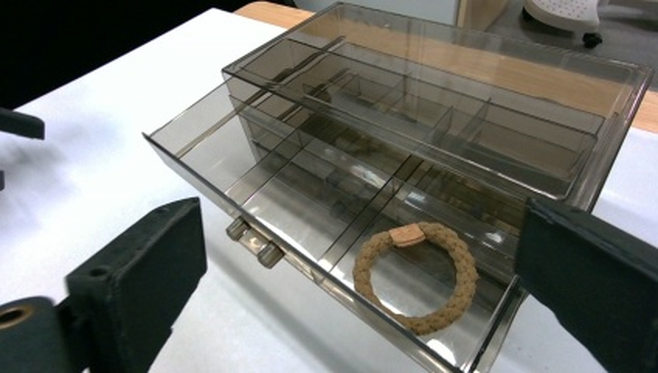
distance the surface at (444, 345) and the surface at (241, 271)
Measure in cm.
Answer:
Estimated: 15 cm.
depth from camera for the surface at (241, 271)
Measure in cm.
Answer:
Maybe 25 cm.
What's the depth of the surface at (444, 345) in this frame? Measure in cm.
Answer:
The camera is 20 cm from the surface at (444, 345).
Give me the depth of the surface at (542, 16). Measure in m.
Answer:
Close to 1.50 m.
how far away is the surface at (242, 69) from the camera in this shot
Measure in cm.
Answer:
Close to 24 cm.
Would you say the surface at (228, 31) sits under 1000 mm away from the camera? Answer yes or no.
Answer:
yes
